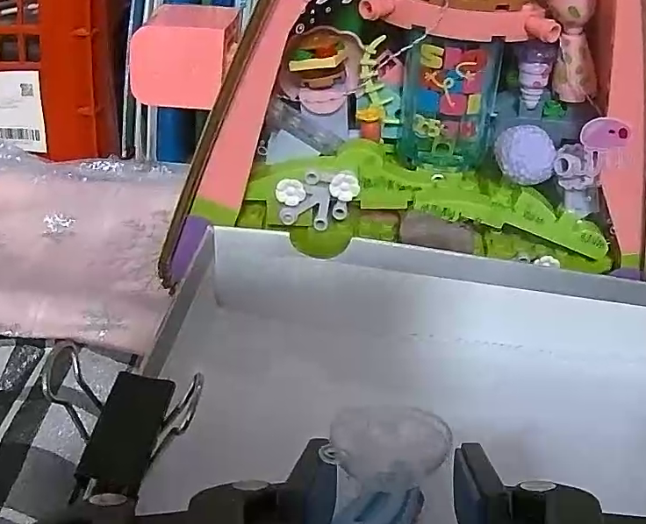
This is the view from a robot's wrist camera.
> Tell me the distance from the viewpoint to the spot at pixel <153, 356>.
16.5 cm.
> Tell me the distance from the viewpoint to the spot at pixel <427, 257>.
21.5 cm.
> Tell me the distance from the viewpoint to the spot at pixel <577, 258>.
22.2 cm.
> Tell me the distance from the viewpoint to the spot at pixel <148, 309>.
22.4 cm.
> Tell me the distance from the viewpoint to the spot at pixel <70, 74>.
28.1 cm.
